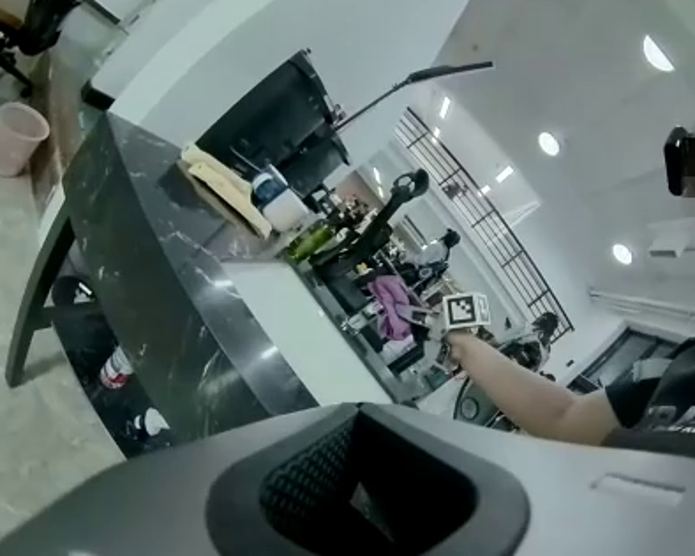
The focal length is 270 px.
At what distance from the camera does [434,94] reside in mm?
5394

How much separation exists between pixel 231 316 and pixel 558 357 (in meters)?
7.221

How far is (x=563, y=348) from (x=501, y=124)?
535.9 cm

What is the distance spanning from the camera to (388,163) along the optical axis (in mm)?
5838

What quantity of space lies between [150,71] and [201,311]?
88.4 cm

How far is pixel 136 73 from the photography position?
591mm

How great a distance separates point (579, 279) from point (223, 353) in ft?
25.288

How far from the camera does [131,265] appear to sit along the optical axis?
0.267m

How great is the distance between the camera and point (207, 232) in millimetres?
369

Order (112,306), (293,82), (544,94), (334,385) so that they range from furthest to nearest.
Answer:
(544,94), (293,82), (334,385), (112,306)

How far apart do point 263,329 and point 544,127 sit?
629.4 centimetres

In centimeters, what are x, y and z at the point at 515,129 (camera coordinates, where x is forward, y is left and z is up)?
(469.3, -358.8, 317.8)

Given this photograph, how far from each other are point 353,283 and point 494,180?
5611 mm

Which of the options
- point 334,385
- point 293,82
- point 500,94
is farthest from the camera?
point 500,94

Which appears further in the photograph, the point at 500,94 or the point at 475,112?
the point at 475,112

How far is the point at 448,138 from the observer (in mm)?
5577

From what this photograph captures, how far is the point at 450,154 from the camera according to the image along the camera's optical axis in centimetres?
561.5

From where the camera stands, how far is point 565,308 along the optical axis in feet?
17.784

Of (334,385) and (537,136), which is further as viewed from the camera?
(537,136)

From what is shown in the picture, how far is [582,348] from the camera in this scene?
4.753 metres

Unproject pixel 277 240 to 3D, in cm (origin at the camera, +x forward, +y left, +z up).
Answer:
(64.5, 17.2, 9.1)

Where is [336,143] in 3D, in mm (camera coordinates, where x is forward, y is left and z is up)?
(1955, 93, 1049)

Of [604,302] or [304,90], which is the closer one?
[304,90]
